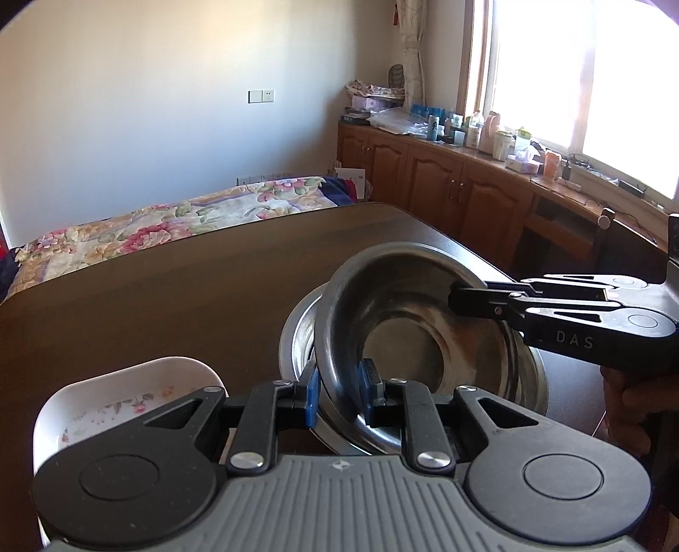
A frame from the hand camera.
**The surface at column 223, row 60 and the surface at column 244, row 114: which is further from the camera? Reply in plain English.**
It's the surface at column 244, row 114.

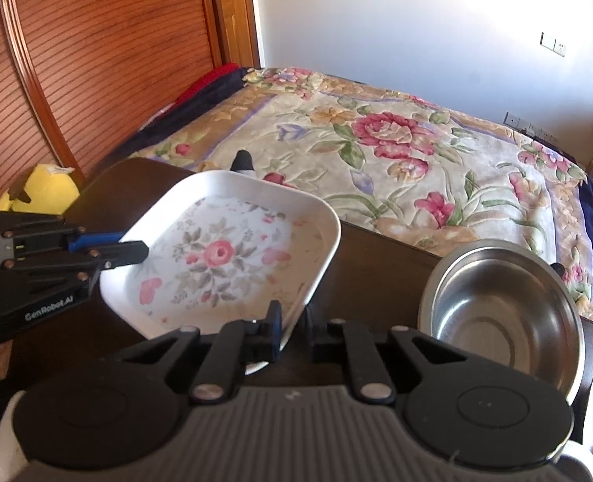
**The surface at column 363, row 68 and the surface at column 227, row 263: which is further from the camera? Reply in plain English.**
It's the surface at column 363, row 68.

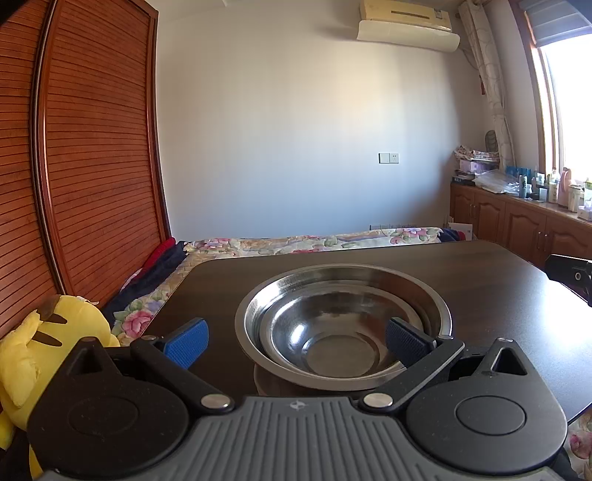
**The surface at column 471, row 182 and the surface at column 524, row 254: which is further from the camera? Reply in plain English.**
It's the surface at column 471, row 182.

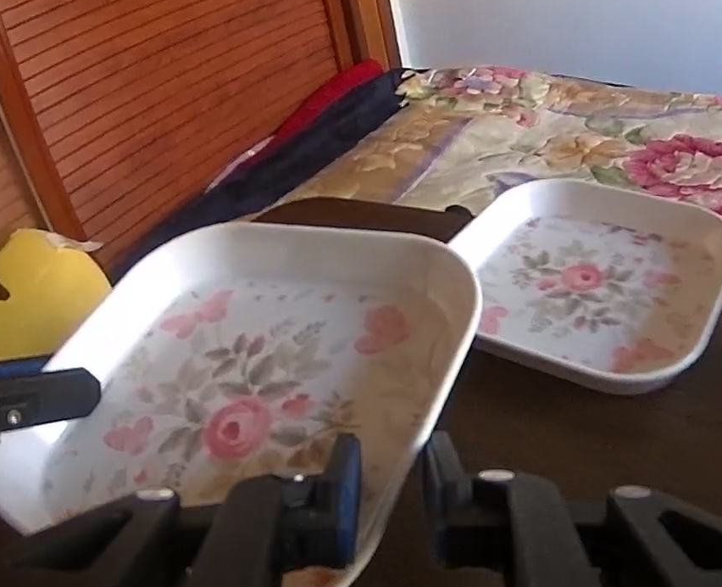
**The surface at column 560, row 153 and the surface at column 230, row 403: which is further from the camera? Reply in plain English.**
It's the surface at column 560, row 153.

